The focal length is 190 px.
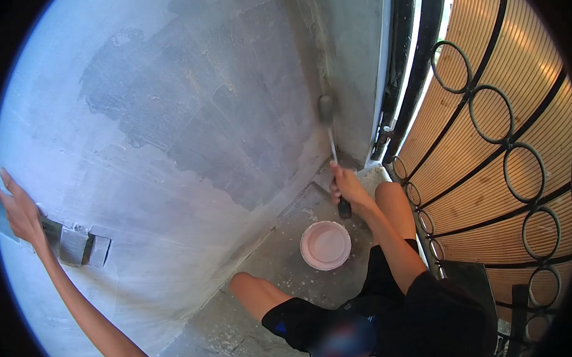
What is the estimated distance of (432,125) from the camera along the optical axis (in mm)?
347

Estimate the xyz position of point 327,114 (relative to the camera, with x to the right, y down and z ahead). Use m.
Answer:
(0.123, -0.189, 0.543)

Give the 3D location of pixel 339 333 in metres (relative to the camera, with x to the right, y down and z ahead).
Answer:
(0.116, 0.343, 0.314)

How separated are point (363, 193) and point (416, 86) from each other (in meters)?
0.277

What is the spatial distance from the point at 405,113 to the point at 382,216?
0.284 m

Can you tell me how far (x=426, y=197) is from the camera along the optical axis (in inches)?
19.47

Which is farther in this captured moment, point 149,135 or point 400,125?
point 400,125

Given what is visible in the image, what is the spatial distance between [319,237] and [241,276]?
1.095ft

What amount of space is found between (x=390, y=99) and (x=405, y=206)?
1.003 ft

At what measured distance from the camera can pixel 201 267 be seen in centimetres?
57.5

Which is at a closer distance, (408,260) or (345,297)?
(408,260)

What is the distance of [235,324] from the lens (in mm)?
715

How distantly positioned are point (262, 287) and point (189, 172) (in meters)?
0.449

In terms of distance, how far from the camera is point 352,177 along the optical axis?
1.388 ft

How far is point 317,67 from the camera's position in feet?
1.341

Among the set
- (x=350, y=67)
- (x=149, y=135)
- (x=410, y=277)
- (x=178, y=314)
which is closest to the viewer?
(x=149, y=135)

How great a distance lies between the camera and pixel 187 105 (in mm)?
253

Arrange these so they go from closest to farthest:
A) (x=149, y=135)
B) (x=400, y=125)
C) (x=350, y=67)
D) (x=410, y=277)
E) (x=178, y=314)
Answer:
(x=149, y=135) < (x=410, y=277) < (x=350, y=67) < (x=400, y=125) < (x=178, y=314)

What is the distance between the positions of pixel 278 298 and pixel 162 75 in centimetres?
63.2

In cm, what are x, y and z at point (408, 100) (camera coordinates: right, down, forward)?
(29.7, -19.2, 37.4)

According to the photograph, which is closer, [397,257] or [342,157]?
[397,257]

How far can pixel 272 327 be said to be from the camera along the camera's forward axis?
0.469 meters

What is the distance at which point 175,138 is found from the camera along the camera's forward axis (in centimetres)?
26.8
